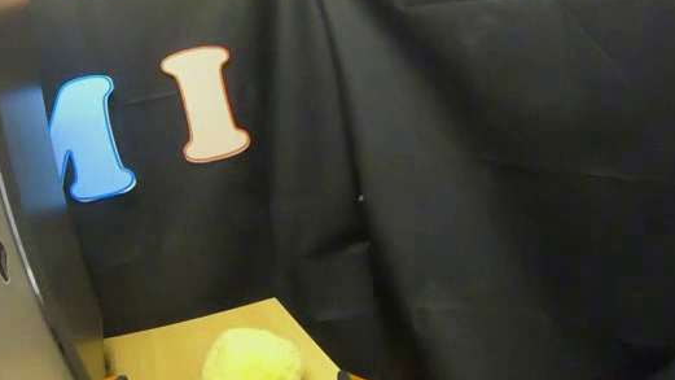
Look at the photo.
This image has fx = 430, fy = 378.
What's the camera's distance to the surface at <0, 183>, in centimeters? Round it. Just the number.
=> 32
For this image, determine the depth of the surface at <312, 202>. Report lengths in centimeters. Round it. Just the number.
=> 102
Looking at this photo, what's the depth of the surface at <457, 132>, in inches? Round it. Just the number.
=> 33
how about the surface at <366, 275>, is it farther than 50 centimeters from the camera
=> yes
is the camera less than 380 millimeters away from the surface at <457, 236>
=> no
